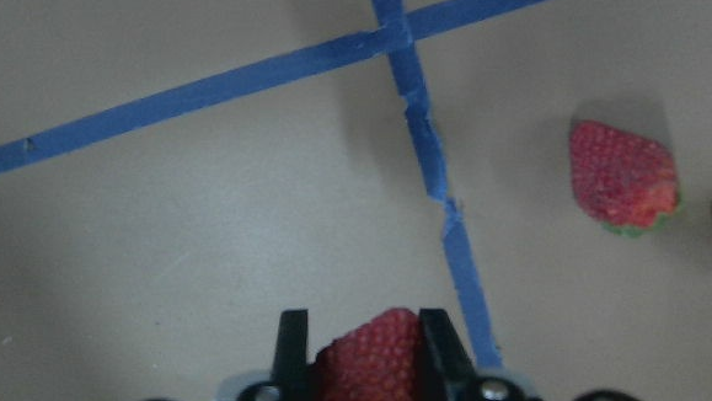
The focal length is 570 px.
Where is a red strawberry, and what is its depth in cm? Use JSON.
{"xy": [626, 187], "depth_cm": 17.3}
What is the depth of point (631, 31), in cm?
18.5
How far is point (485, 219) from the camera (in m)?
0.209
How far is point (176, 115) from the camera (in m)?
0.201
